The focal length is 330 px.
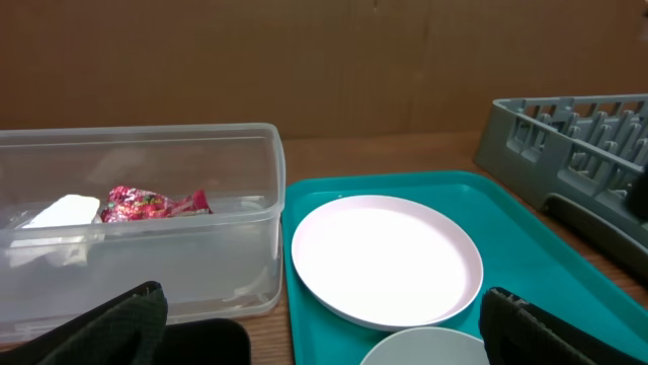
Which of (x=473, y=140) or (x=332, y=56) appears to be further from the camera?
(x=473, y=140)

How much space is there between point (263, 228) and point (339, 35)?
414mm

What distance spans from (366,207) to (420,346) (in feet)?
0.645

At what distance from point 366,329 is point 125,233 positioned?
199mm

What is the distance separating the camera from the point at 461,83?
0.630 meters

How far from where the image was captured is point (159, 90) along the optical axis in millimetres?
542

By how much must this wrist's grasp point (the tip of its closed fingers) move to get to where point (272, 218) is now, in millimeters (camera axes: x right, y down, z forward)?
(-37, -8, 147)

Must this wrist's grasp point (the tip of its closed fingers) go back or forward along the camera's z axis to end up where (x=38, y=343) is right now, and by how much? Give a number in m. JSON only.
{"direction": "back", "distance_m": 0.036}

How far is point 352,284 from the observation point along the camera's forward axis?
309 millimetres

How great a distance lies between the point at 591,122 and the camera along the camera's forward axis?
0.573m

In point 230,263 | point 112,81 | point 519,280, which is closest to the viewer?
point 230,263

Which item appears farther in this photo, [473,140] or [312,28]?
[473,140]

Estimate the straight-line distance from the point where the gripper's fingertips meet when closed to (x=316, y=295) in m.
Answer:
0.192

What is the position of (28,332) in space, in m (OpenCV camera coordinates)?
(-0.233, 0.117, 0.257)

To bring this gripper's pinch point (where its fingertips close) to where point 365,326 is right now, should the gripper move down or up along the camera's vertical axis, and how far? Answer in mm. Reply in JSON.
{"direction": "down", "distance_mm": 87}

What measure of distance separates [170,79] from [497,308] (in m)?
0.577

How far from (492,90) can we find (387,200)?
41.1cm

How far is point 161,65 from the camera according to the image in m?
0.522

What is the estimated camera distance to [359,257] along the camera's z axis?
0.341 m

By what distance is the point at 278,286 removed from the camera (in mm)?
300

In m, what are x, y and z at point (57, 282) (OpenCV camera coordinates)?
(-0.201, 0.074, 0.244)

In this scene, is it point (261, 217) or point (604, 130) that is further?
point (604, 130)

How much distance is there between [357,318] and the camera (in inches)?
10.39

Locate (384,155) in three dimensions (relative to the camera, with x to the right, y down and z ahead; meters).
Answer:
(0.103, -0.048, 0.573)

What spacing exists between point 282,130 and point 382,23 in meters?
0.250

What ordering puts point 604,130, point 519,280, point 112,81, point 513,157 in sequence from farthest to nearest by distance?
point 604,130
point 112,81
point 513,157
point 519,280

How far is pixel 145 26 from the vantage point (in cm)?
49.2
